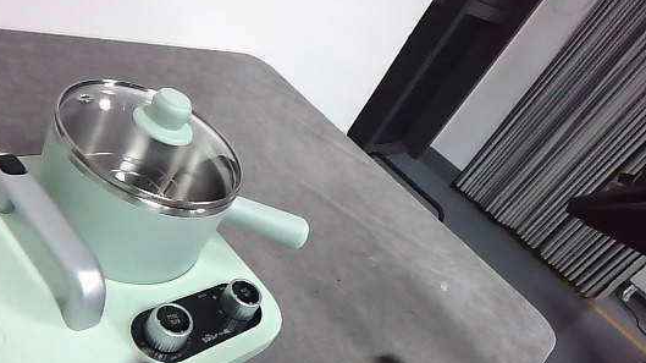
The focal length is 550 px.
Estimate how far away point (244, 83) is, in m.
1.023
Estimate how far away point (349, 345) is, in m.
0.621
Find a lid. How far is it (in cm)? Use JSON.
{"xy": [139, 139], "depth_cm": 43.2}
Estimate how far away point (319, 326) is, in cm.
61.8
